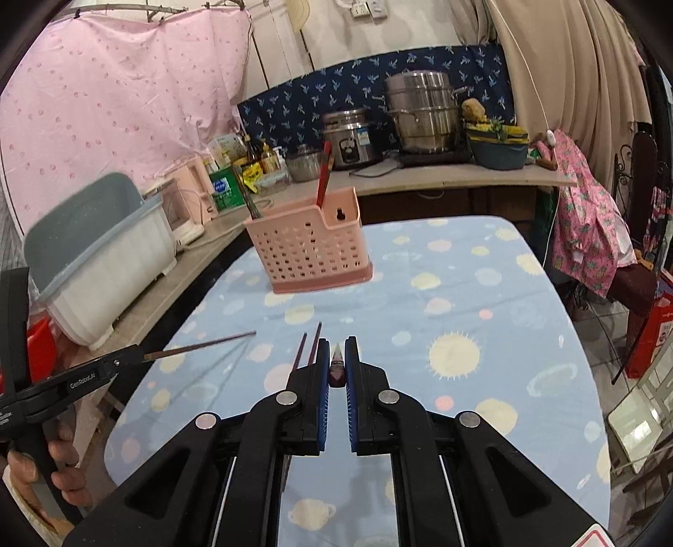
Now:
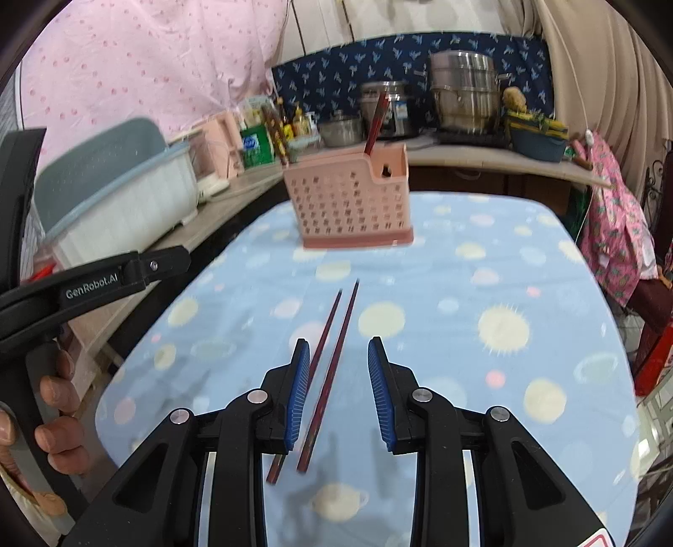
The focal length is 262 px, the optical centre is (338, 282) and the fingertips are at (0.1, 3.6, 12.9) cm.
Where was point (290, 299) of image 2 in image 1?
[263, 344]
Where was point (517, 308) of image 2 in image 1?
[468, 333]
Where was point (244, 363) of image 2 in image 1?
[227, 402]
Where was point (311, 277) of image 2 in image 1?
[281, 322]
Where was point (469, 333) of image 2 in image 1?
[420, 362]
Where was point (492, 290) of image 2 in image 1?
[444, 318]
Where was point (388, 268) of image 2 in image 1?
[347, 307]
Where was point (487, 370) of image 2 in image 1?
[436, 395]
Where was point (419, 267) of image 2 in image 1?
[376, 303]
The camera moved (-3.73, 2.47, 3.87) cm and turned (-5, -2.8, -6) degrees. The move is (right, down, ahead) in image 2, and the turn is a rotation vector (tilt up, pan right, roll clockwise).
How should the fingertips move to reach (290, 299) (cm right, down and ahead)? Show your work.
Match in image 1: (263, 344)
Lens distortion: too large to triangulate
Estimated depth: about 34.5 cm
Right of the camera = (x - centre x) * depth / focal length = (290 - 338) * 34.5 / 262 = -6.3 cm
Down from the camera = (y - centre y) * depth / focal length = (299 - 282) * 34.5 / 262 = 2.2 cm
From the fingertips = (right, down, depth) - fingertips = (-6.3, 2.2, 34.5) - (0.1, 3.6, 12.9) = (-6.4, -1.4, 21.6) cm
Would the fingertips close on that exact spot? no
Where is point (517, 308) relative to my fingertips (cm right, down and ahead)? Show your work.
Match in image 1: (468, 333)
Lens distortion: too large to triangulate
Estimated depth: about 24.9 cm
Right of the camera: about 20.6 cm
Down from the camera: about 3.0 cm
From the fingertips = (right, down, depth) - fingertips = (20.6, 3.0, 24.9) - (0.1, 3.6, 12.9) = (20.5, -0.6, 12.0) cm
Would the fingertips close on that exact spot? no
